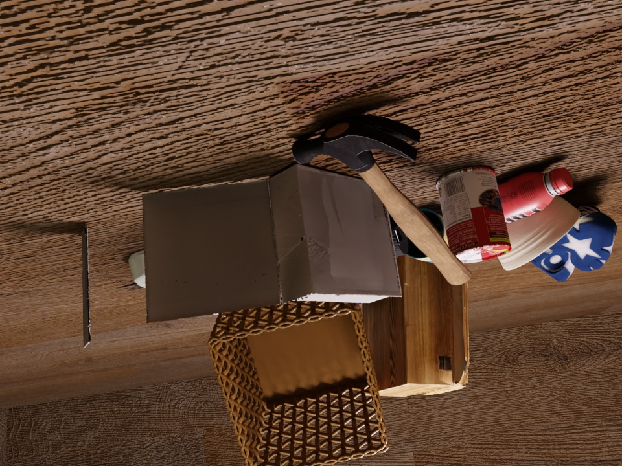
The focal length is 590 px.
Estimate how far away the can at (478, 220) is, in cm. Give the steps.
Edges: (462, 168), (481, 262)
True size ≈ 13.6 cm
Size in the image = √((481 - 462)² + (262 - 168)²) = 96 px
Depth = focal length · true size / size in the image = 590 · 13.6 / 96 = 83.6 cm
